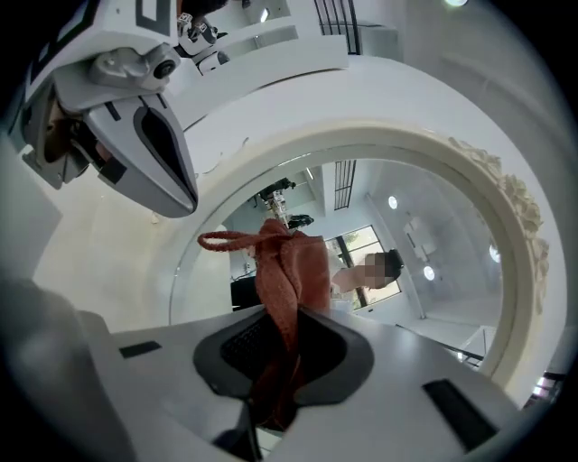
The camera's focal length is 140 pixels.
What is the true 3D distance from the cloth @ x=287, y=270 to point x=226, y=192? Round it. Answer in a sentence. Between the cloth @ x=287, y=270 and point x=226, y=192, the distance is 18 cm.
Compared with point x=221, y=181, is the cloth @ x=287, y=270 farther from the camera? no
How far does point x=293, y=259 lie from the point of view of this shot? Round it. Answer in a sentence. Along the camera's viewing axis, point x=293, y=259 is 11 cm out.
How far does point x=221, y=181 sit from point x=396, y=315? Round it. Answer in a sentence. From point x=396, y=315 to point x=221, y=181 it is 702 cm.
